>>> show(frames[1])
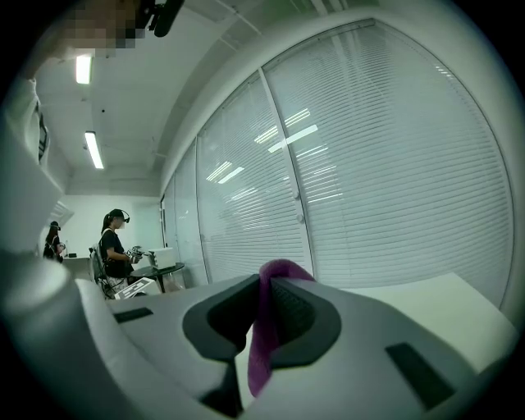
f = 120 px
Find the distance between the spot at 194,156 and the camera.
1.35 m
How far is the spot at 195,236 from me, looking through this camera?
1.29 m
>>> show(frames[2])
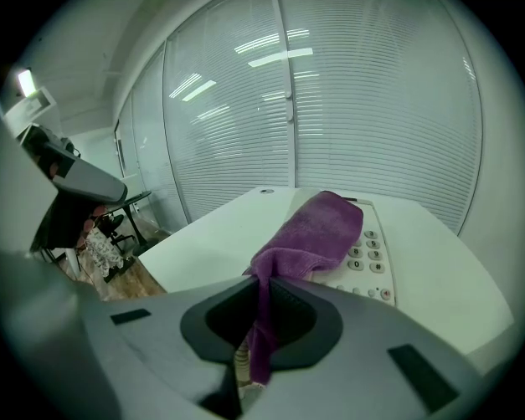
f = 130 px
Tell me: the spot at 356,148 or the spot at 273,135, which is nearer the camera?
the spot at 356,148
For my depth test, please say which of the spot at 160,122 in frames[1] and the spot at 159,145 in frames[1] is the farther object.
the spot at 159,145 in frames[1]
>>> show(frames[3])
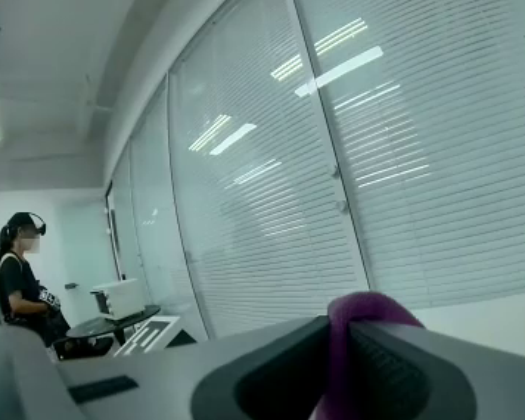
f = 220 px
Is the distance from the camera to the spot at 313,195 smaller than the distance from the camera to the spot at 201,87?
yep
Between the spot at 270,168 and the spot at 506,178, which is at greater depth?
the spot at 270,168
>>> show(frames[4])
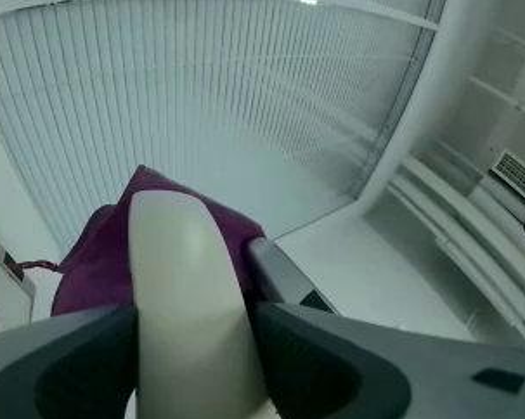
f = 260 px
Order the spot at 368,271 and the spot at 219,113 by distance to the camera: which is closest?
the spot at 219,113
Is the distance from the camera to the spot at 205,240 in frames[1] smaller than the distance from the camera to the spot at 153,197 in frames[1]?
yep
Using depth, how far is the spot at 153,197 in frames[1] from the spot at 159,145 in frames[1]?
1.53 m
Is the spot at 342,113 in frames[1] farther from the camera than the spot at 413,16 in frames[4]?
nope
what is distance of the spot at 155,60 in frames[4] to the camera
0.45 m
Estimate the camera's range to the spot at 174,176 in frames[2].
1.05 m
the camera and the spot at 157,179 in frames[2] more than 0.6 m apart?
yep
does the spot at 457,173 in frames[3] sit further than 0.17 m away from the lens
yep
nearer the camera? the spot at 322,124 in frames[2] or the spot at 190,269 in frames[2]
the spot at 190,269 in frames[2]
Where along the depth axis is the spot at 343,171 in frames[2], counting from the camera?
0.51 m
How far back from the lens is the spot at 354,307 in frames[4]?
1.35 m
